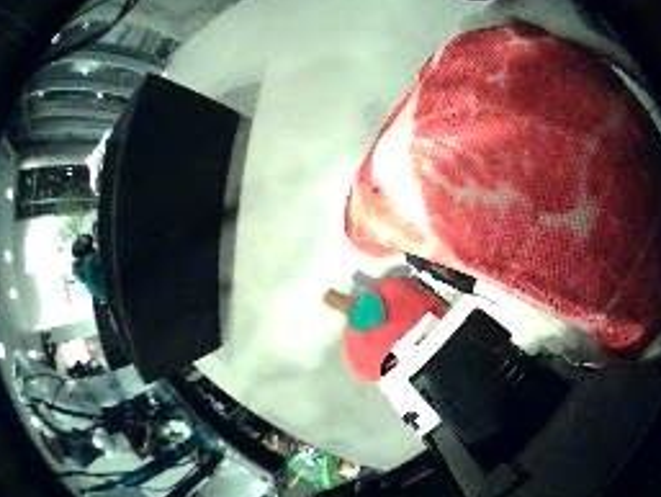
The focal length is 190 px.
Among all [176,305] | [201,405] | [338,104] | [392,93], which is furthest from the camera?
[201,405]

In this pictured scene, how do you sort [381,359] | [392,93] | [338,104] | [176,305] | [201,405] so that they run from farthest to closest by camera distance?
[201,405] > [176,305] > [338,104] > [392,93] > [381,359]

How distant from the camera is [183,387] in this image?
1.137 feet

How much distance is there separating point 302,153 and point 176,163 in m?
0.139

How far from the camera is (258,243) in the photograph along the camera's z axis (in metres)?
0.217

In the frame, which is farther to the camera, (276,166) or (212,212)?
(212,212)

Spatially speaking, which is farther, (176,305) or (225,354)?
(225,354)

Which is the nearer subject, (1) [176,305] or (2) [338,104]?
(2) [338,104]

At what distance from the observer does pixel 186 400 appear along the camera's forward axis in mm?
309

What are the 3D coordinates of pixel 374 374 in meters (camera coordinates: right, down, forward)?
(0.026, 0.076, 0.101)

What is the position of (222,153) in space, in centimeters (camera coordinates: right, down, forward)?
(-13.9, -12.3, 21.4)

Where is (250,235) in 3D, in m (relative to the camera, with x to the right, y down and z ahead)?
(-0.095, -0.016, 0.221)

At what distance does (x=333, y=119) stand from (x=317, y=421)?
36.4 centimetres

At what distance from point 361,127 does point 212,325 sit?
322 millimetres

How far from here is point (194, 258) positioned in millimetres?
212

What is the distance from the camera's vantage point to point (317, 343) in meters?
0.194

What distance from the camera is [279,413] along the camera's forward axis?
0.772ft

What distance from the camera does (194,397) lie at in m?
0.330

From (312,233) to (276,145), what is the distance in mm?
110

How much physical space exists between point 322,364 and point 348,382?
3.5 cm

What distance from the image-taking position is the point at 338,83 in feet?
0.535

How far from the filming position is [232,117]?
0.685 feet

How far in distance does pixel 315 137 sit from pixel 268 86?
0.121 meters
